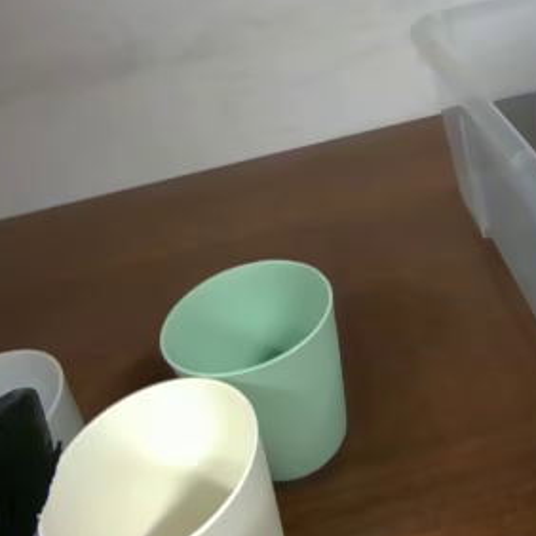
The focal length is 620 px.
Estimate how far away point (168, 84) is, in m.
0.591
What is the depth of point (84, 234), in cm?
57.1
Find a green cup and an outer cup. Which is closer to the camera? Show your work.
Green cup: pixel (249, 325), depth ≈ 32.0 cm
Outer cup: pixel (162, 478), depth ≈ 25.5 cm
Compare the depths: 25.5 < 32.0
Answer: outer cup
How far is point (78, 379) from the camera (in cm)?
39.4
